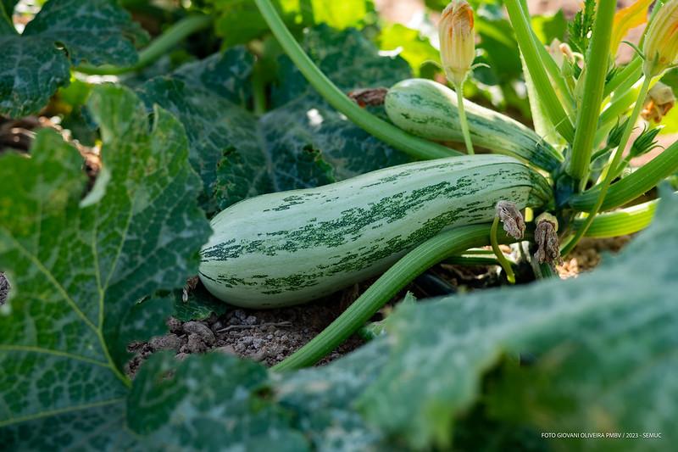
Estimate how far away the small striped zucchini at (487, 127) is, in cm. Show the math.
Edge pixels: (386, 93), (561, 159)
Real size ≈ 12.1 cm
Size in pixels = √((561 - 386)² + (159 - 93)²) = 187 px
Focal length ≈ 1250 px
Distance = focal length · real size / size in pixels = 1250 · 12.1 / 187 = 80.9 cm
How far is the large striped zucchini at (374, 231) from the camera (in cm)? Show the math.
Edge pixels: (198, 266), (549, 190)
Real size ≈ 21.5 cm
Size in pixels = √((549 - 198)² + (266 - 190)²) = 359 px
Distance = focal length · real size / size in pixels = 1250 · 21.5 / 359 = 74.9 cm
